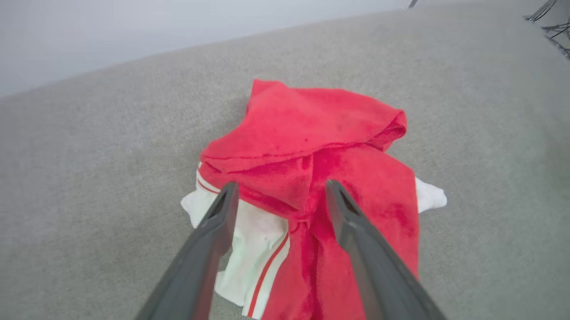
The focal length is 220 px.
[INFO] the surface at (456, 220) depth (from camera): 8.7 in
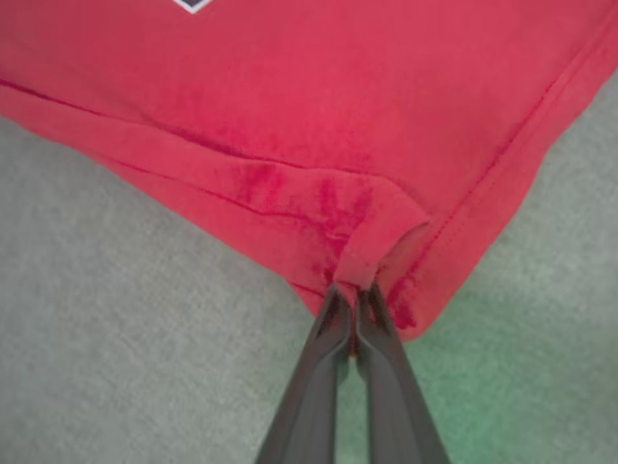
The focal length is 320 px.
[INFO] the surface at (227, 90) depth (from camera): 5.0 in
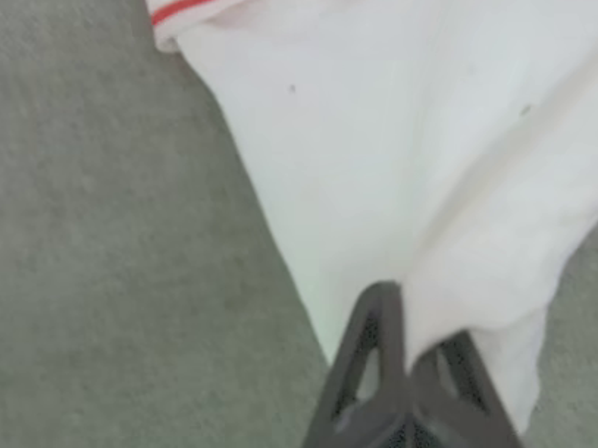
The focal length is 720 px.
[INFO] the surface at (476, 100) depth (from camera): 5.8 in
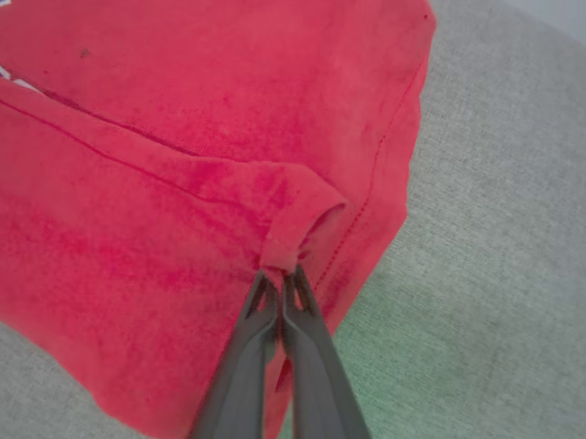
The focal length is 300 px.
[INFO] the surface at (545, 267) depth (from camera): 5.7 in
